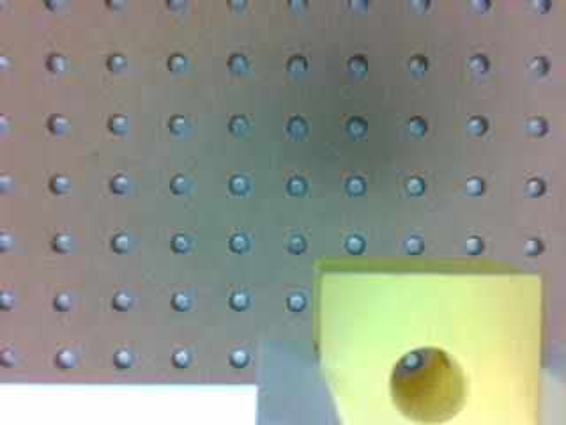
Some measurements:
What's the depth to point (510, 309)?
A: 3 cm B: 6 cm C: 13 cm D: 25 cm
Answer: C
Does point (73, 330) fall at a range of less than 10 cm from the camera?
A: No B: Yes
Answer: A
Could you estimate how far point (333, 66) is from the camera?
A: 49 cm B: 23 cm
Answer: B
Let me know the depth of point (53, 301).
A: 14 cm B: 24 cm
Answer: B
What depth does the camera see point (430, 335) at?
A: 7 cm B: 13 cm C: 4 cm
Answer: B
